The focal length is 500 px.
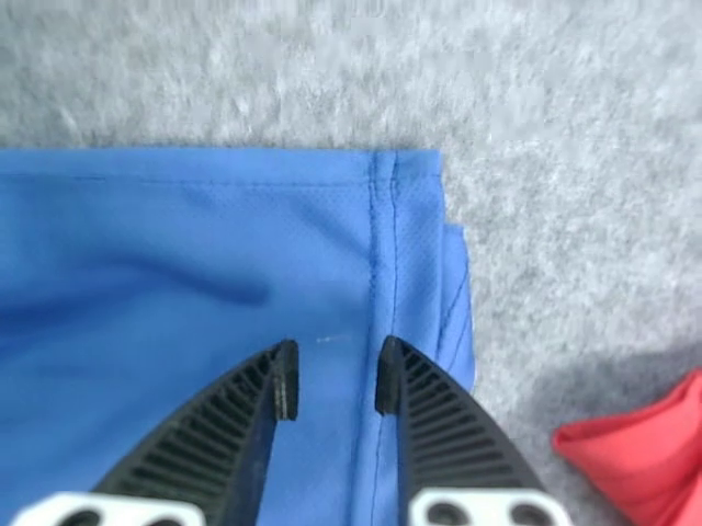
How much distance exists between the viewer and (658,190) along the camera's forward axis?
145 millimetres

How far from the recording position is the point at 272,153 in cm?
13.4

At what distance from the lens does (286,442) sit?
0.14 m

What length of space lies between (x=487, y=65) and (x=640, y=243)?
68 mm

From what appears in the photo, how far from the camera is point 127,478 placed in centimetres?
7.8

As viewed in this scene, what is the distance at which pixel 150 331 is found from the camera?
13.5 centimetres

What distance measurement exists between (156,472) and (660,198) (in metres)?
0.15

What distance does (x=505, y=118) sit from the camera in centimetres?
14.4

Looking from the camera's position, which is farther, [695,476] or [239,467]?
[695,476]

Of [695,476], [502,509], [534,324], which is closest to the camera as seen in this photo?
[502,509]

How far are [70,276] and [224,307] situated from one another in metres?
0.04

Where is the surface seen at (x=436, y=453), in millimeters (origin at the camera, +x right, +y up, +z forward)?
(16, -34, 85)

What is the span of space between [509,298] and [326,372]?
0.187 feet

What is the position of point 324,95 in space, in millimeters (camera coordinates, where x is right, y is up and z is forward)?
(-6, 46, 143)

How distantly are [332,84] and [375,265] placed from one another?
54mm

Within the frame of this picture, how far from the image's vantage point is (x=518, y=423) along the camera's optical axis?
0.15m

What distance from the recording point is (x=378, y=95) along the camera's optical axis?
0.14 meters

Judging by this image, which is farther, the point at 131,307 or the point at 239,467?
the point at 131,307

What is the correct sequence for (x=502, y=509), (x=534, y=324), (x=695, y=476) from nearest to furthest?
(x=502, y=509) < (x=695, y=476) < (x=534, y=324)

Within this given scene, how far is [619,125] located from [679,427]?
0.08 metres

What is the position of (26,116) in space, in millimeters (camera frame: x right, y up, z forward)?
(-90, 40, 143)

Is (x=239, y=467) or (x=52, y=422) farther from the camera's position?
(x=52, y=422)

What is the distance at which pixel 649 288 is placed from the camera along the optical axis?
14.6 cm
